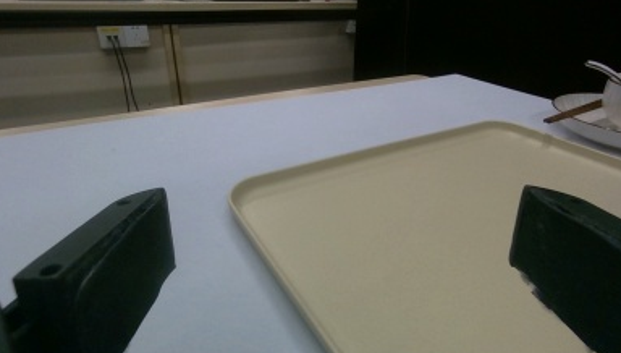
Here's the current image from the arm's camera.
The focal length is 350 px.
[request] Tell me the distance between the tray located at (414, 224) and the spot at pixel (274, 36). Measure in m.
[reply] About 1.585 m
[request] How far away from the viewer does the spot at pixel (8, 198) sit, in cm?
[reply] About 29.2 cm
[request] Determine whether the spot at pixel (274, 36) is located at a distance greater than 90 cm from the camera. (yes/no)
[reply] Yes
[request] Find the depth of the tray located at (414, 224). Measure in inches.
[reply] About 10.7 in
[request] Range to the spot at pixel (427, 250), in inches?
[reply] About 9.7 in
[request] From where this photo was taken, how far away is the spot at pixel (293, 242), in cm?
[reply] About 25.0 cm
